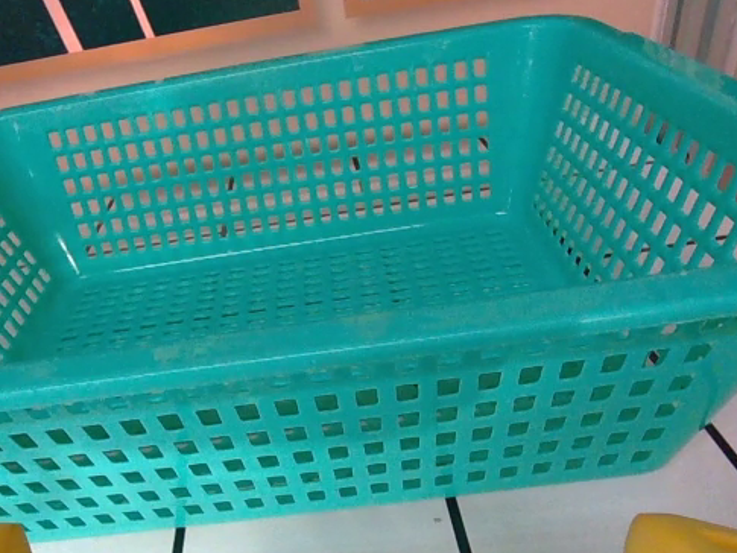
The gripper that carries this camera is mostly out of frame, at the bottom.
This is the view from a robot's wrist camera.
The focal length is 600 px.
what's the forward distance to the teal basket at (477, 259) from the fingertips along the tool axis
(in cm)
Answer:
24.1 cm.
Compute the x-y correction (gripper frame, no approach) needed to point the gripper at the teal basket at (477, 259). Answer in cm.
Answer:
8.8 cm right / 3.8 cm down.
